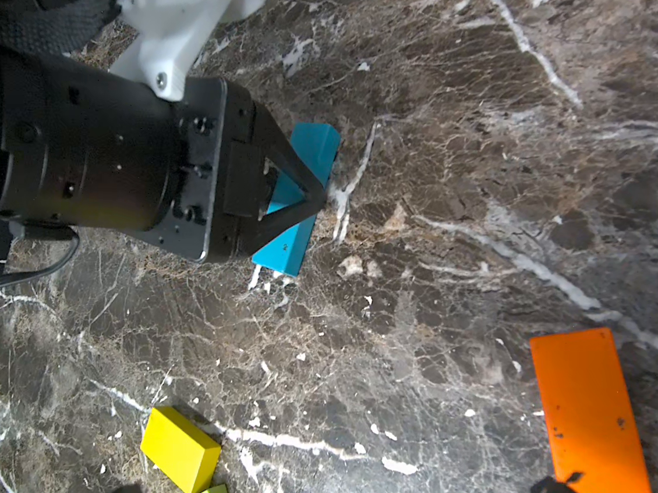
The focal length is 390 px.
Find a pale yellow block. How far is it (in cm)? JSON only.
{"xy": [179, 447], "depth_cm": 25.8}
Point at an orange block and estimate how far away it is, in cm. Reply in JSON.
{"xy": [591, 421], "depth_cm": 14.7}
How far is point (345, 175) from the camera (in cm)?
24.4
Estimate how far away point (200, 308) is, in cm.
29.3
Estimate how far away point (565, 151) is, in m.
0.181
